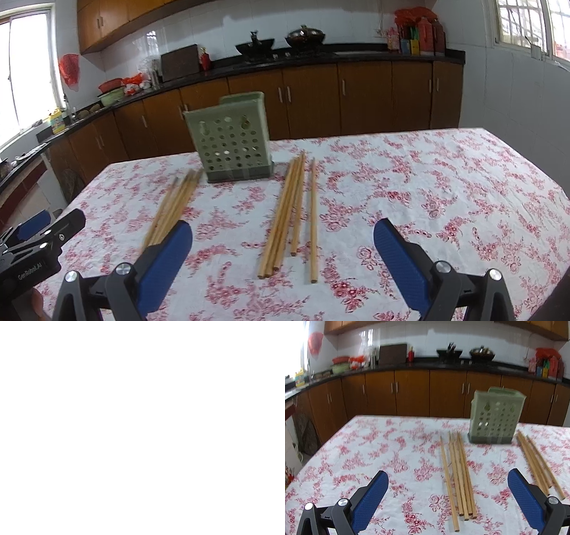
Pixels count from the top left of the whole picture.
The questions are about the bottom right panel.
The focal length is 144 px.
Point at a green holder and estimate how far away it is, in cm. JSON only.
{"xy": [495, 418], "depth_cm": 35.1}
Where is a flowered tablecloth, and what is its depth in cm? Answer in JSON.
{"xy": [402, 455], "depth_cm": 32.4}
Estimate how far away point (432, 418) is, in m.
0.50
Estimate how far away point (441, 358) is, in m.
1.57
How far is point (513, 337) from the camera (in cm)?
163.6
